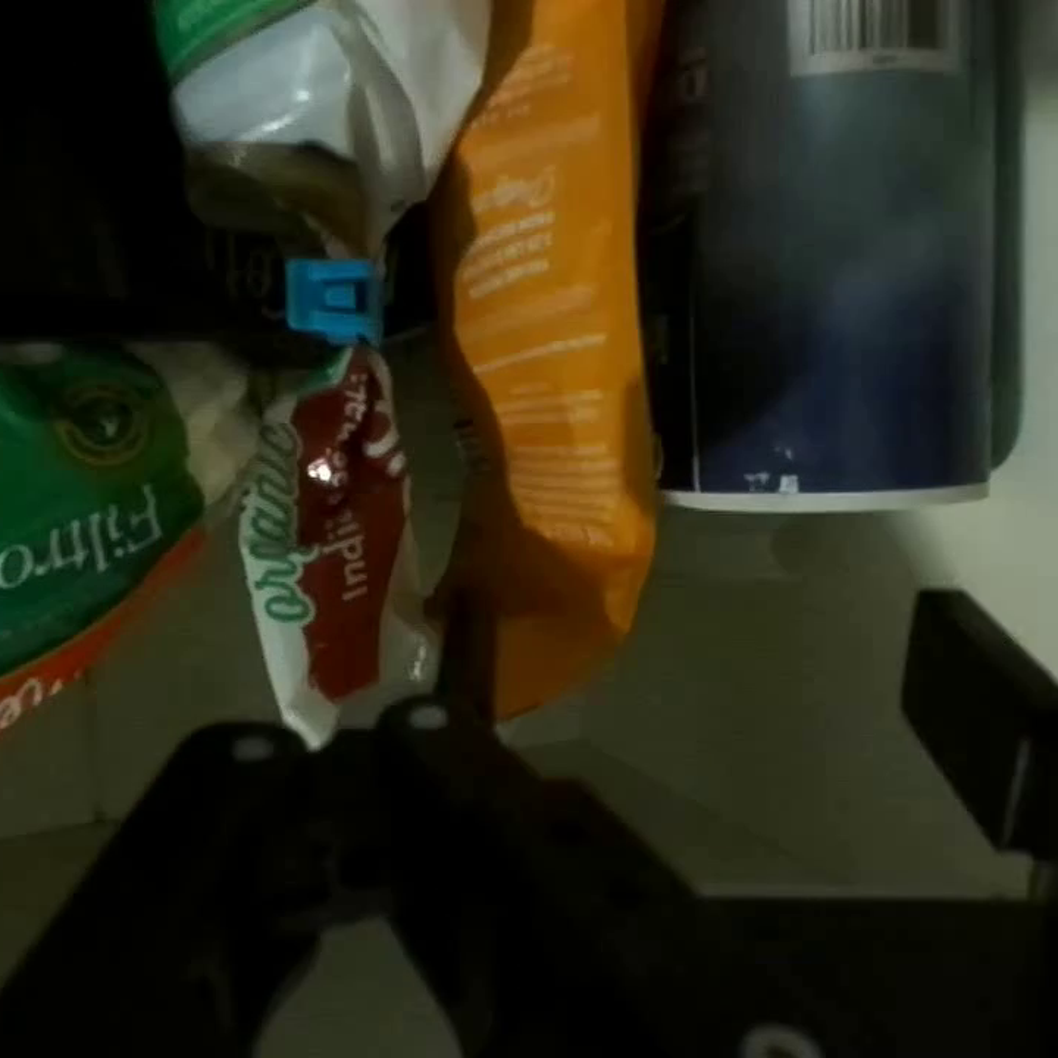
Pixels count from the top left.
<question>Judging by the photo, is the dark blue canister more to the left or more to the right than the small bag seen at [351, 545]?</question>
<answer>right</answer>
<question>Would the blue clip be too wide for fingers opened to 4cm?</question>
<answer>No.</answer>
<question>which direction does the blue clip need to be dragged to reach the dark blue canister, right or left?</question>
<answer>right</answer>
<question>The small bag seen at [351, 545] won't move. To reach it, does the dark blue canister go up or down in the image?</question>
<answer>down</answer>
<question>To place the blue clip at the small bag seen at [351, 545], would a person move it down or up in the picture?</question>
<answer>down</answer>
